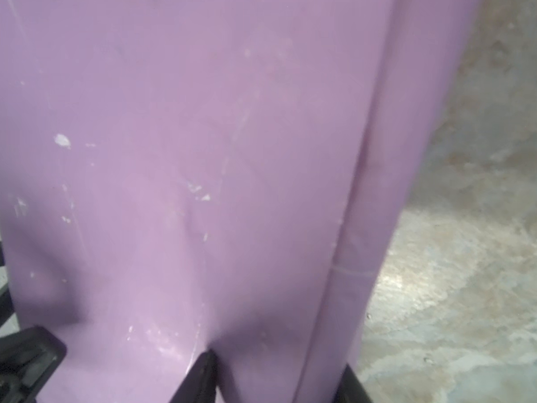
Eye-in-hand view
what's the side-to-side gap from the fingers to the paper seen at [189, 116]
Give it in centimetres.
1.8 left
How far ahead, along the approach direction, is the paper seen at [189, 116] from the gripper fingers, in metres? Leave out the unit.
0.007
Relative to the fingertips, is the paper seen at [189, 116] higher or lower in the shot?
higher
